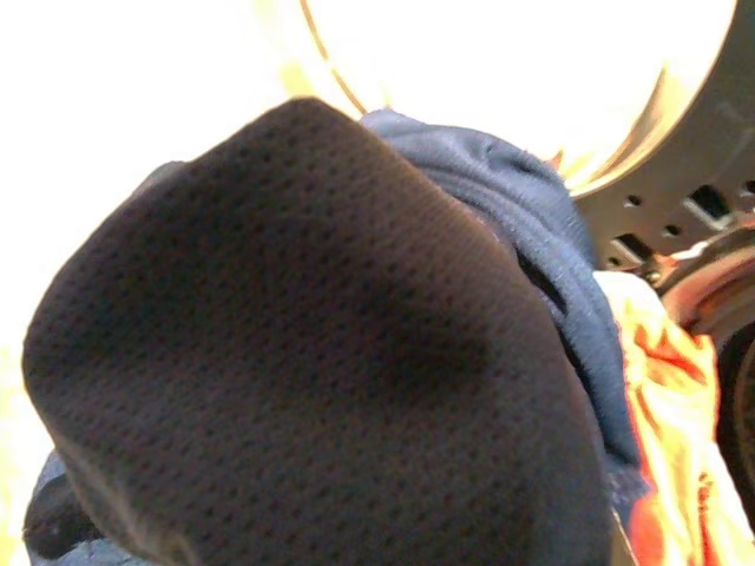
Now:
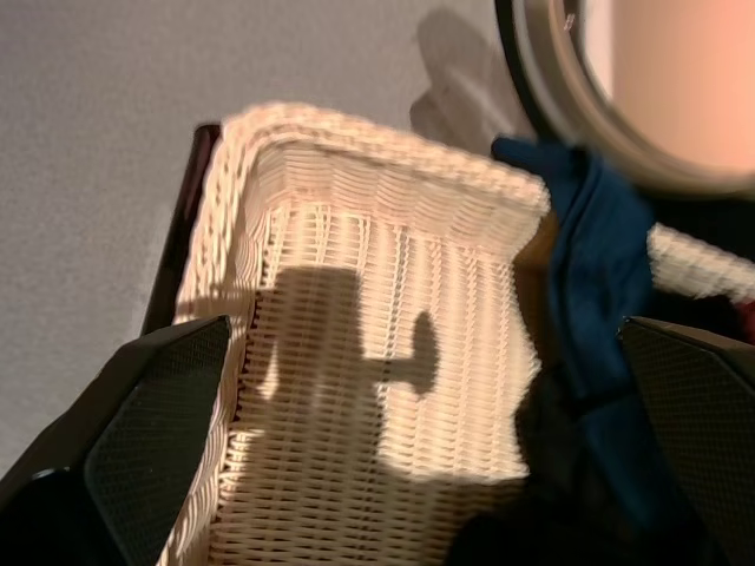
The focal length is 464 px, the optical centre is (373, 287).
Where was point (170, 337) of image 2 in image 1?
on the gripper
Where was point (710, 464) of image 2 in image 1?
on the gripper
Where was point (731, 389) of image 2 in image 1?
on the gripper
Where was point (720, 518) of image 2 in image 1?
on the gripper
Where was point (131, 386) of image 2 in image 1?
on the gripper
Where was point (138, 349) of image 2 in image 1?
on the gripper
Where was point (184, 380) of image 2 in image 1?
on the gripper
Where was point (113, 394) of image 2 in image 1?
on the gripper
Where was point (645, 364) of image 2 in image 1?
on the gripper
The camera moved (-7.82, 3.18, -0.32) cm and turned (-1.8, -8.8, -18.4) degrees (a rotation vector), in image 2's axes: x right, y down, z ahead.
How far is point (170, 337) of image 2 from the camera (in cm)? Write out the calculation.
Match in image 1: it moves with the camera, so can't triangulate
Depth by eye ≈ 8.8 cm
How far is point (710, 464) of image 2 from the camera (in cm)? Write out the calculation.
Match in image 1: it moves with the camera, so can't triangulate
Depth by eye ≈ 7.9 cm
